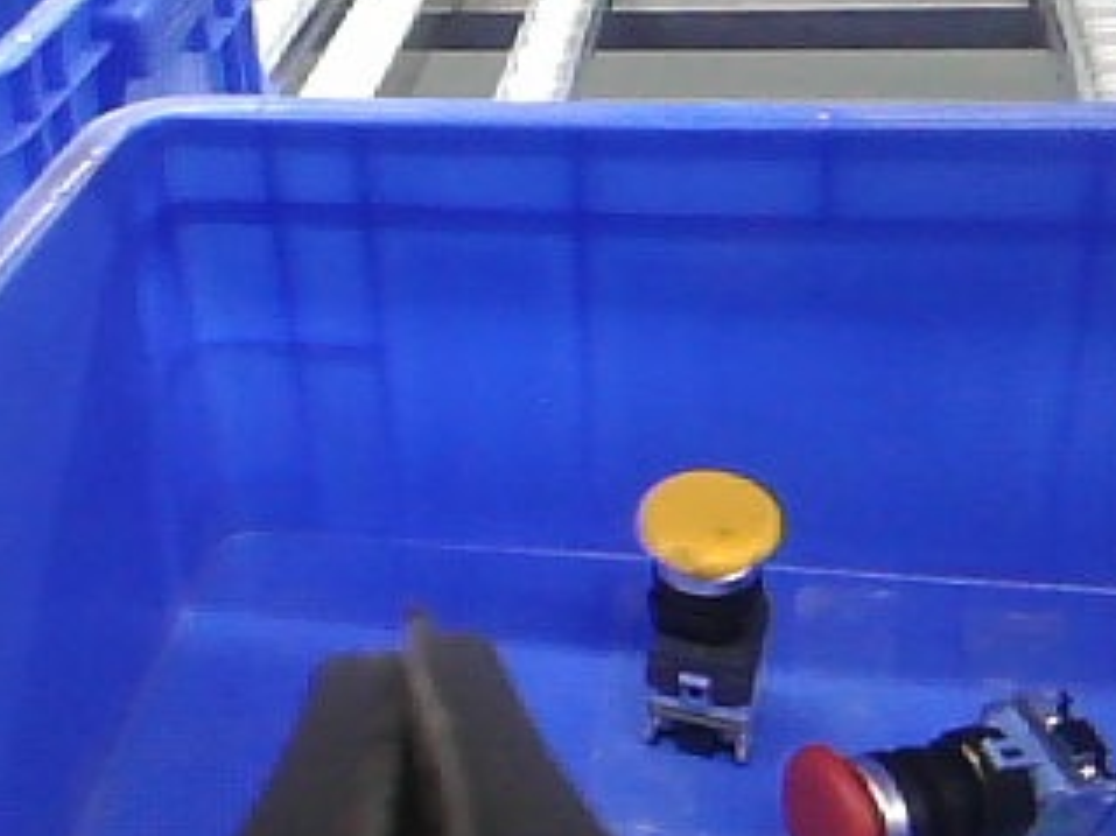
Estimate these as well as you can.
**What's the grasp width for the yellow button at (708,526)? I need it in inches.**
1.5 inches.

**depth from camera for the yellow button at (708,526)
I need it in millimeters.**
459 millimeters.

